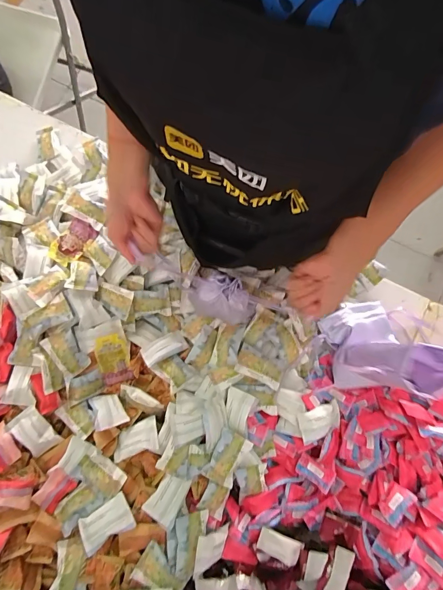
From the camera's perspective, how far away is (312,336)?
60.4cm

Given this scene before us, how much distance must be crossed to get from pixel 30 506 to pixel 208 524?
0.269 metres

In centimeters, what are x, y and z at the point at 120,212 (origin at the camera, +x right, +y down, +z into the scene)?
(-13.2, -10.8, 46.3)

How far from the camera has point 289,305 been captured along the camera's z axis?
604 millimetres

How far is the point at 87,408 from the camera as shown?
57.4 cm

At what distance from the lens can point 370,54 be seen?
0.581 ft

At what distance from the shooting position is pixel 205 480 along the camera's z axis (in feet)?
1.777

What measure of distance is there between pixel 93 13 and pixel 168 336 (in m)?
0.452

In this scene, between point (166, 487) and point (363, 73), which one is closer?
point (363, 73)

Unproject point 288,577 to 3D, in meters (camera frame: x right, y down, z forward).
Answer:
(0.098, 0.414, 0.516)

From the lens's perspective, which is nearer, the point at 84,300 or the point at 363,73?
the point at 363,73

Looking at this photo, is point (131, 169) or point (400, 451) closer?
point (131, 169)

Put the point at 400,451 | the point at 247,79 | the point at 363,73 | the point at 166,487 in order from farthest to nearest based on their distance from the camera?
the point at 400,451, the point at 166,487, the point at 247,79, the point at 363,73

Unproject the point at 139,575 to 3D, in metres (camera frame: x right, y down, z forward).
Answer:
(-0.113, 0.388, 0.487)

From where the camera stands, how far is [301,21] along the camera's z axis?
0.174 meters

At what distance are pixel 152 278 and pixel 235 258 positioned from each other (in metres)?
0.204

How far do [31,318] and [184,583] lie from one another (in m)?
0.454

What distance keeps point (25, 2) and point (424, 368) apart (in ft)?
7.706

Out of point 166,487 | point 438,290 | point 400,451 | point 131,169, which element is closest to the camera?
point 131,169

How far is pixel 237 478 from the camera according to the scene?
534mm

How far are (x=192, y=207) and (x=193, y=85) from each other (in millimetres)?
232

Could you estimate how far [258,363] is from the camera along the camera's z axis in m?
0.565

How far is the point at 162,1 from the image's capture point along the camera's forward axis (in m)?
0.192
